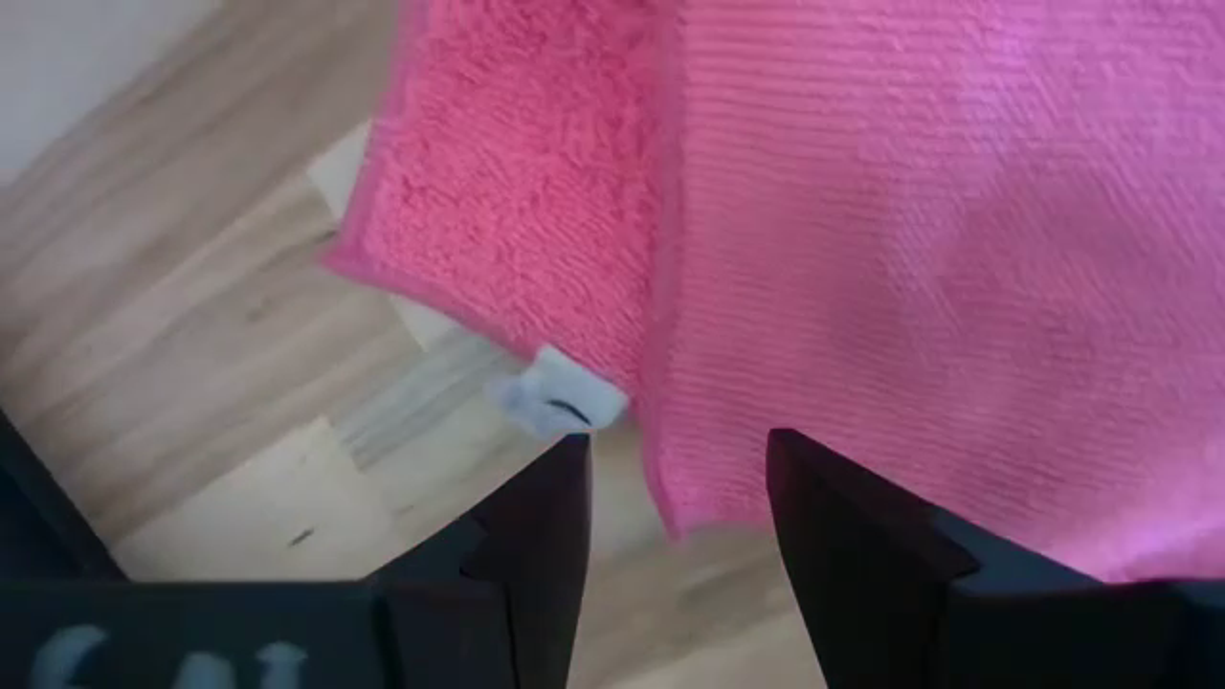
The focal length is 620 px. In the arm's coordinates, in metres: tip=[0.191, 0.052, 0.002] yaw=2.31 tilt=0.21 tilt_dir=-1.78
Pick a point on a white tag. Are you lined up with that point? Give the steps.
White tag: at (561, 391)
Spot straight below the gripper: (678, 437)
Gap right in the image ~ -0.024 m
Gap up in the image ~ 0.008 m
Image right, in the arm's axes = (cos(yaw), sin(yaw)) = (cos(2.31), sin(2.31)) = (-0.674, 0.739)
Image up, in the arm's axes = (-sin(yaw), cos(yaw)) = (-0.739, -0.674)
Move = gap right * image right + gap up * image up = -0.024 * (-0.674, 0.739) + 0.008 * (-0.739, -0.674) = (0.010, -0.023) m
Goal = tip + move = (0.191, 0.052) + (0.010, -0.023) = (0.201, 0.029) m
Distance to move = sqrt(0.010**2 + (-0.023)**2) = 0.025 m
Lined up (within 0.02 m)? 0.025 >= 0.02, so no
